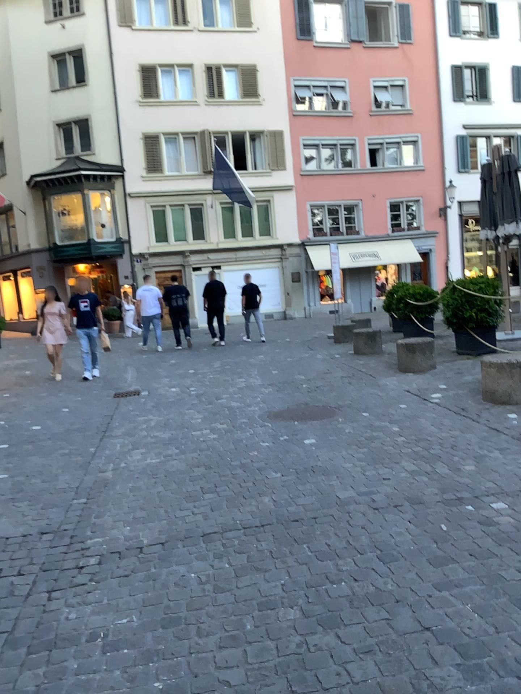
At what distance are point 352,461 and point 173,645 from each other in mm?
2159

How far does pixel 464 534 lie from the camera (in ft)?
9.16

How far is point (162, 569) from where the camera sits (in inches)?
107

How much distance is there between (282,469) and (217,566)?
138cm

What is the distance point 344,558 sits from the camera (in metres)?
2.64

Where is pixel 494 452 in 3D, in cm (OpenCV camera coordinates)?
(160, 78, 397)

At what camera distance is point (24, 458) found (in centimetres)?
489

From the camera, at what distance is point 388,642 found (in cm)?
201

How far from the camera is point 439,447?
13.7 ft

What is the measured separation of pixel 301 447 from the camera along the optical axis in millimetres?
4492

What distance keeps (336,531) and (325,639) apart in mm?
894

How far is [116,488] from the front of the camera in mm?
3984

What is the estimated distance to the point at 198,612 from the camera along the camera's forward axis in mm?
2326

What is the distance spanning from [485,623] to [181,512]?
1.84 m

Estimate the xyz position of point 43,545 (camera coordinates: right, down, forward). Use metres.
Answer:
(-1.17, 1.12, 3.16)

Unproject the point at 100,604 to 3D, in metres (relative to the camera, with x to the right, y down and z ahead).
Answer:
(-0.68, 1.13, 2.47)
